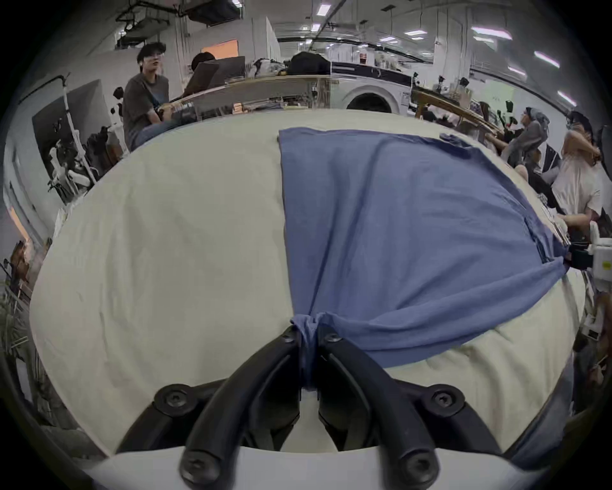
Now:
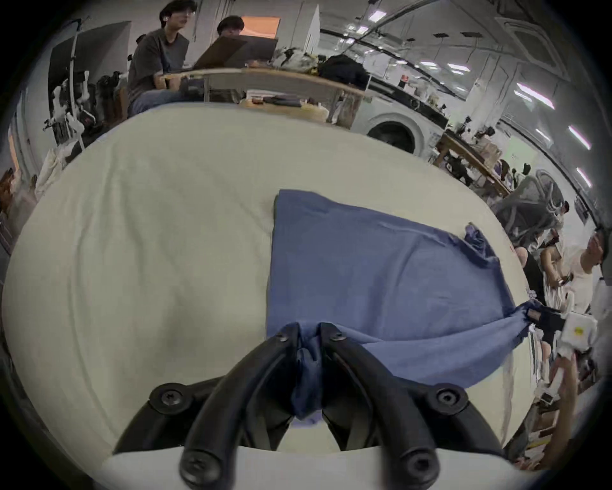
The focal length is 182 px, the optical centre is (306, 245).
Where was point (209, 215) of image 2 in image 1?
[233, 152]
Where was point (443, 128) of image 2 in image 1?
[410, 86]
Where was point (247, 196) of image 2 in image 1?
[257, 141]
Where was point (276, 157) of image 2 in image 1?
[272, 126]
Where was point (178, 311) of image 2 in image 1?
[219, 185]
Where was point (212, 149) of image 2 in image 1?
[223, 134]
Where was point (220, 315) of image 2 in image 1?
[250, 179]
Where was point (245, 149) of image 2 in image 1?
[247, 128]
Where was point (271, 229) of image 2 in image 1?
[278, 147]
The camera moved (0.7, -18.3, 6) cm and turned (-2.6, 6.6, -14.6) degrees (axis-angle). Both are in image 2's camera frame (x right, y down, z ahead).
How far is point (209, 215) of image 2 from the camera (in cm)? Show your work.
Match in image 1: (233, 152)
Lens distortion: too large to triangulate
Depth ≈ 21.4 cm
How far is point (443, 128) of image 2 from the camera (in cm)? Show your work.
Match in image 1: (410, 86)
Lens distortion: too large to triangulate
Depth ≈ 76.8 cm
